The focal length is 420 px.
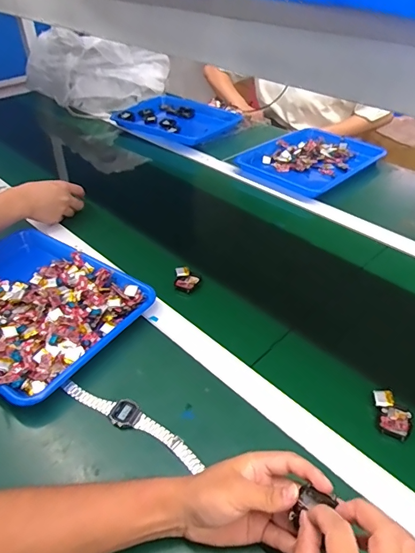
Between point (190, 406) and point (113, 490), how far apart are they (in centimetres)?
14.7

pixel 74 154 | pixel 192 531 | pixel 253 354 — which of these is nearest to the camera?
pixel 192 531

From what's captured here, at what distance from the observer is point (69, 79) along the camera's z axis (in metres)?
1.20

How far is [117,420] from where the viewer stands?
0.49 meters

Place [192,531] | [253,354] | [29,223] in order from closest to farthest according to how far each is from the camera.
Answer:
[192,531] → [253,354] → [29,223]

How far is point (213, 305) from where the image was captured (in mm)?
654

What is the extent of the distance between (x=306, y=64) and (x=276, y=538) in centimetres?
39.6

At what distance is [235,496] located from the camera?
1.186 ft

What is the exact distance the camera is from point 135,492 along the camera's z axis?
0.39 m

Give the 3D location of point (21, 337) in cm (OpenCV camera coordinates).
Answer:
(-25.5, 8.4, 57.5)

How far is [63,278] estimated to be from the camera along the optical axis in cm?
67.4

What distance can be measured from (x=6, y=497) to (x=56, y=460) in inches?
3.58

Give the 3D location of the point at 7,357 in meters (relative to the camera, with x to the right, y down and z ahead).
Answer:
(-0.259, 0.105, 0.542)

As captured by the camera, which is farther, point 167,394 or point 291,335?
point 291,335

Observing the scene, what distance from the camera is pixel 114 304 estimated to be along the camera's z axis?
616mm

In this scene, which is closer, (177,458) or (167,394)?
(177,458)

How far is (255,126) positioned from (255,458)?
0.98 metres

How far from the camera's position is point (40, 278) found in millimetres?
676

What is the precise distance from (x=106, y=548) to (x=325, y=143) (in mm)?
981

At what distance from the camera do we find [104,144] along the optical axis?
4.394 feet

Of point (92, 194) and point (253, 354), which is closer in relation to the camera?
point (253, 354)

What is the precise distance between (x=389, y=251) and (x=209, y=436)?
1.533 ft

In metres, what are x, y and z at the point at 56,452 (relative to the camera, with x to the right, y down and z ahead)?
(-0.171, 0.199, 0.475)
